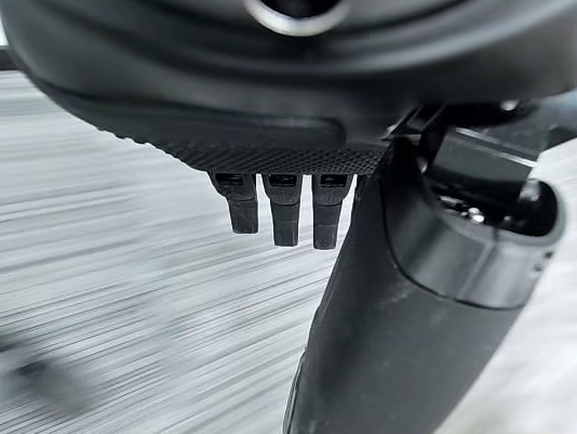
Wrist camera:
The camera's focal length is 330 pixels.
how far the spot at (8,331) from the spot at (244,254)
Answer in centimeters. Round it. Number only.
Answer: 33
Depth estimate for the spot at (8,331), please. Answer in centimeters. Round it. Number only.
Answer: 44
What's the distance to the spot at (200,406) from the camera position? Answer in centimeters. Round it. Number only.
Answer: 51
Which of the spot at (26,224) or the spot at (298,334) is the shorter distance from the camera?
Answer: spot at (26,224)
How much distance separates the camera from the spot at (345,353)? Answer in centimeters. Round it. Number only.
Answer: 7
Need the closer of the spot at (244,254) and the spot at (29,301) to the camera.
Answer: spot at (29,301)
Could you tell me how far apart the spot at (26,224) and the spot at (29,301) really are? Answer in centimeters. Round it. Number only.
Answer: 10
